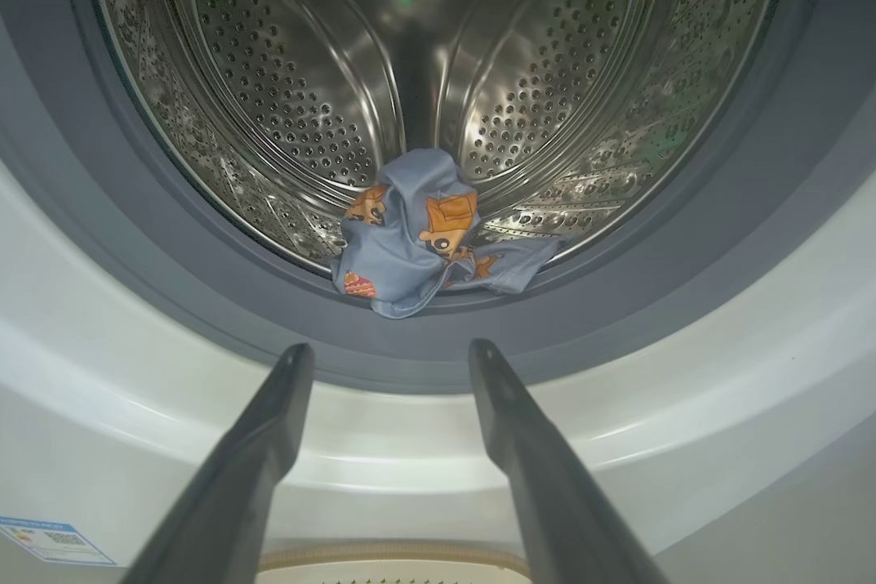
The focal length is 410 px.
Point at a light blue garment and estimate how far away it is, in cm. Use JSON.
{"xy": [407, 256], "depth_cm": 24.5}
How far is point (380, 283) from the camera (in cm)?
24.5
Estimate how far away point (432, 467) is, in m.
0.263
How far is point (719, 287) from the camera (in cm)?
18.4
